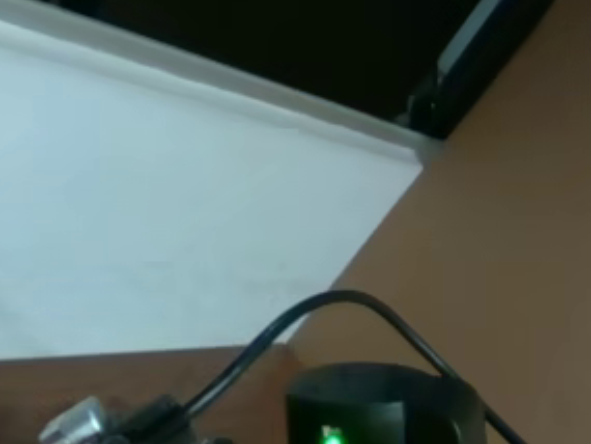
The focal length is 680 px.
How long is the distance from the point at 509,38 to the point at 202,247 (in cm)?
49.2

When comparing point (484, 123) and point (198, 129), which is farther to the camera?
point (484, 123)

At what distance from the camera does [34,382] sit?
2.314ft

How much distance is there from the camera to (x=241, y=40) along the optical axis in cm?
71.8

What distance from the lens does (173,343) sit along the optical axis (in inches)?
35.43

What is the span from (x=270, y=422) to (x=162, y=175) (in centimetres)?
42.0

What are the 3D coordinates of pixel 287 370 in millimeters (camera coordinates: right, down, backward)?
(-16, 229, -1052)

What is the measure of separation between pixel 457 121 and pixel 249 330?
1.353ft

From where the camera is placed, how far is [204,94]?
63.6cm

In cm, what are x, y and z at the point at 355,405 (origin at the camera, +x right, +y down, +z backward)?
(1.9, 6.2, -23.4)

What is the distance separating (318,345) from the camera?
1.07m

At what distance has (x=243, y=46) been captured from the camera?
2.377 feet

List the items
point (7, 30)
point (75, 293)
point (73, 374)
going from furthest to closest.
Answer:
point (73, 374)
point (75, 293)
point (7, 30)

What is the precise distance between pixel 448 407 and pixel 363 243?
0.81 meters

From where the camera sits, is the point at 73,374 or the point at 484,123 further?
the point at 484,123

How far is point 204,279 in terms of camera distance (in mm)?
840

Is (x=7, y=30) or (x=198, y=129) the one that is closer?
(x=7, y=30)

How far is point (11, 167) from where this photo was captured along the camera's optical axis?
541 millimetres

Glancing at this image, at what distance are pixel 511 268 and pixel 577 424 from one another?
193mm

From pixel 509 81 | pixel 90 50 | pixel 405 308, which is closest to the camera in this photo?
pixel 90 50

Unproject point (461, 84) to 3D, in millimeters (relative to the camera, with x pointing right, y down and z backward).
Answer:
(219, -187, -977)

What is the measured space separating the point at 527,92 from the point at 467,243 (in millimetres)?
203

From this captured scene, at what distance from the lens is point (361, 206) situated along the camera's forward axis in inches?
38.00
